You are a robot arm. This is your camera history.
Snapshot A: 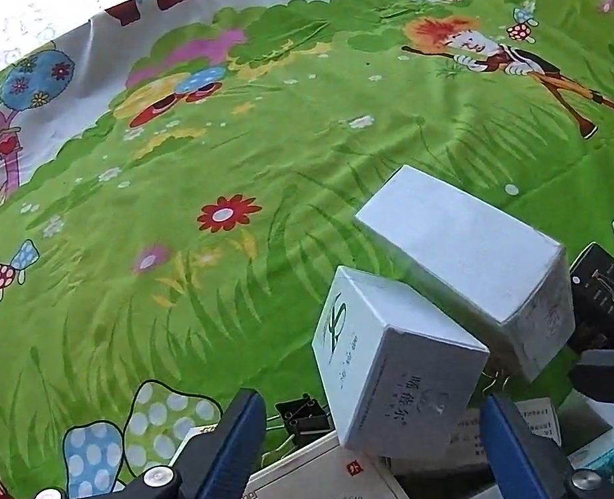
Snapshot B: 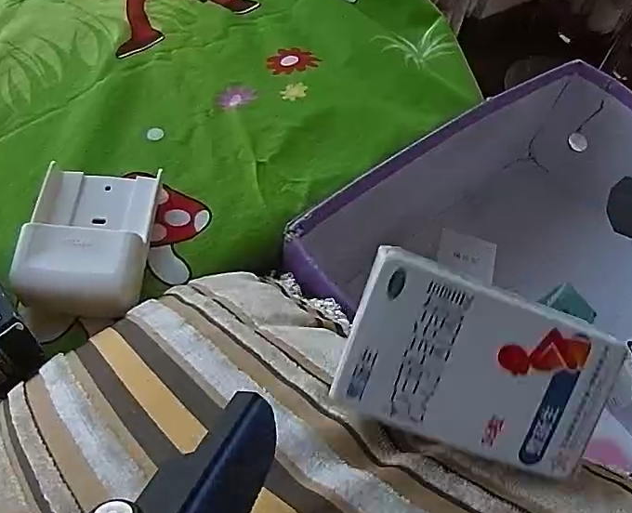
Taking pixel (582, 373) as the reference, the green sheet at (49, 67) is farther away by 8.1 in.
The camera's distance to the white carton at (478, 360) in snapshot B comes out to 5.3 in.
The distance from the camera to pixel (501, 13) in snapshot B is 56.4 in.
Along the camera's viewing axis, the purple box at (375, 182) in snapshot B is 12.3 in out.
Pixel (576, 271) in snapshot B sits 16.6 in from the camera.
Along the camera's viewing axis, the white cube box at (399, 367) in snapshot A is 4.2 in out.
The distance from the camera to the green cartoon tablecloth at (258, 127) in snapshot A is 12.5 in.
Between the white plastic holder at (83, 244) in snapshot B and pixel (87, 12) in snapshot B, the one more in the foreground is the white plastic holder at (83, 244) in snapshot B.
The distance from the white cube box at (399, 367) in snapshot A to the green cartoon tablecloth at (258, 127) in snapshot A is 10.1 in.
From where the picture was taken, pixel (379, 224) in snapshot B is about 13.7 in away.
